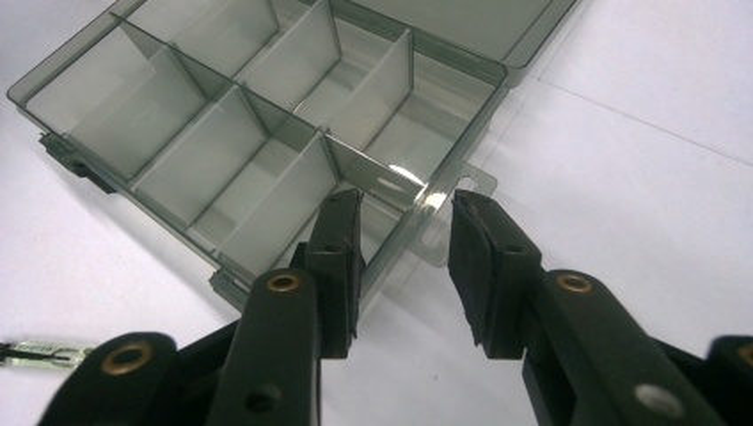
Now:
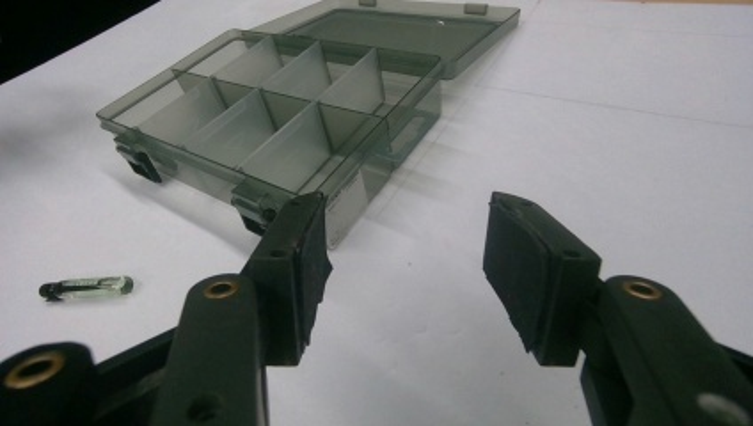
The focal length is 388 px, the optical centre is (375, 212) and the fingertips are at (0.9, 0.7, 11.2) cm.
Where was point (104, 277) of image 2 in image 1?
[60, 345]
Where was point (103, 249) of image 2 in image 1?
[53, 289]
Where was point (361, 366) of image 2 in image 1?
out of view
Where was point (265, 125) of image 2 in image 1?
[254, 134]
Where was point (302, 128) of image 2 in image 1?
[304, 165]
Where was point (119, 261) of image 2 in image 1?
[76, 312]
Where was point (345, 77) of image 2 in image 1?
[365, 84]
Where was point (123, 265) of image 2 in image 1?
[81, 318]
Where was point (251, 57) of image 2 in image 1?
[227, 8]
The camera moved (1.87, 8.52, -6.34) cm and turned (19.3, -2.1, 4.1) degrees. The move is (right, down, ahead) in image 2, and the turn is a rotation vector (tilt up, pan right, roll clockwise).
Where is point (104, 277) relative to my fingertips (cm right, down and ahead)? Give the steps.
Same point in image 1: (60, 345)
Lens distortion: small
With the camera's turn undone = (60, 345) rotated by (-19.3, 2.1, -4.1) degrees = (37, 538)
Shift in y = 538 − 277 = 261 px
Pixels from centre = 538 − 212 = 326 px
Depth = (focal length × move down − pixels from centre × move ahead) ÷ shift = (388 × 8.52 − 326 × (-6.34)) ÷ 261 = (3305.76 − (-2066.84)) ÷ 261 = 5372.6 ÷ 261 = 20.6 cm
Right of the camera ≈ -14.6 cm
Down from the camera ≈ 3.5 cm
Offset = (right, down, depth) − fingertips = (-14.6, 3.5, 20.6) − (0.9, 0.7, 11.2) = (-15.5, 2.8, 9.4) cm
Between the fingers? no
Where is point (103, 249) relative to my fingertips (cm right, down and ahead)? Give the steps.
Same point in image 1: (53, 289)
Lens distortion: small
With the camera's turn undone = (53, 289) rotated by (-19.3, 2.1, -4.1) degrees = (43, 462)
Shift in y = 462 − 249 = 213 px
Pixels from centre = 462 − 212 = 250 px
Depth = (focal length × move down − pixels from centre × move ahead) ÷ shift = (388 × 8.52 − 250 × (-6.34)) ÷ 213 = (3305.76 − (-1585)) ÷ 213 = 4890.76 ÷ 213 = 23.0 cm
Right of the camera ≈ -16.3 cm
Down from the camera ≈ 2.2 cm
Offset = (right, down, depth) − fingertips = (-16.3, 2.2, 23.0) − (0.9, 0.7, 11.2) = (-17.2, 1.5, 11.8) cm
Between the fingers? no
